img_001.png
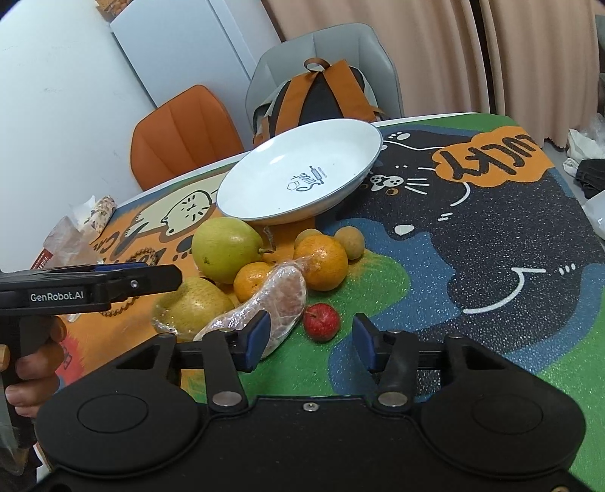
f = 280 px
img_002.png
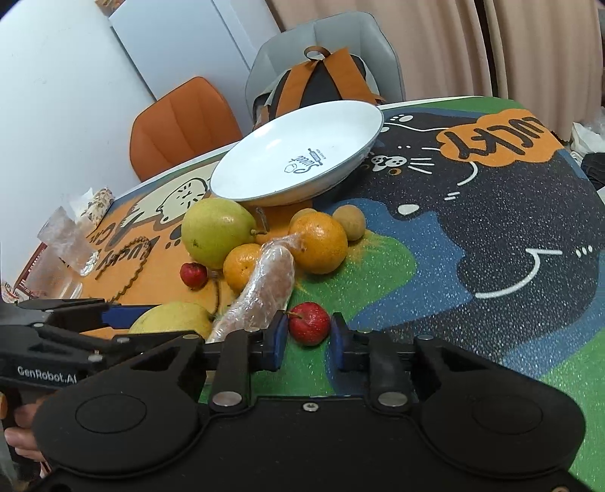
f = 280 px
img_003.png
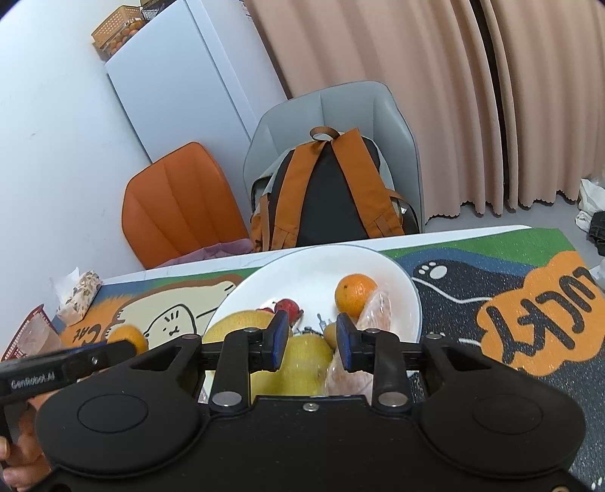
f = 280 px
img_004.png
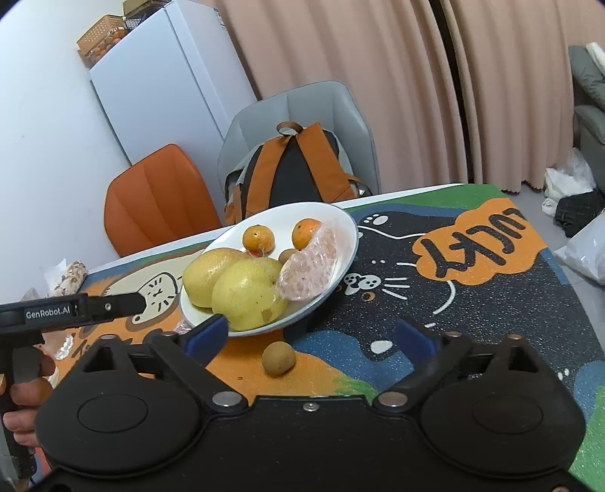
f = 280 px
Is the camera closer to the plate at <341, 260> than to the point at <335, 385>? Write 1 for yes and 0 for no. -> 0
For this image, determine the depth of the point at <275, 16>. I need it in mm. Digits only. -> 1020
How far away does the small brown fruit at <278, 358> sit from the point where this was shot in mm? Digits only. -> 211
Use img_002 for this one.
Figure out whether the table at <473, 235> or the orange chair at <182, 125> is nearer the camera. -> table
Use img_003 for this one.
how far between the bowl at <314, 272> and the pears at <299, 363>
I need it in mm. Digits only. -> 138
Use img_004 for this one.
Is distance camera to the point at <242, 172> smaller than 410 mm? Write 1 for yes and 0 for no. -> 0
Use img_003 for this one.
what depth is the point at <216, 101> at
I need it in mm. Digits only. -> 861
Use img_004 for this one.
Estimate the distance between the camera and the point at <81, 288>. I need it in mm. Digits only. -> 555
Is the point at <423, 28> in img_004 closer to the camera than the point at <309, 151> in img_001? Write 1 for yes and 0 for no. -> 0
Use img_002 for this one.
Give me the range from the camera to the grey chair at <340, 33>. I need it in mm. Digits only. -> 607
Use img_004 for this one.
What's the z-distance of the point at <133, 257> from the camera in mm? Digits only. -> 562
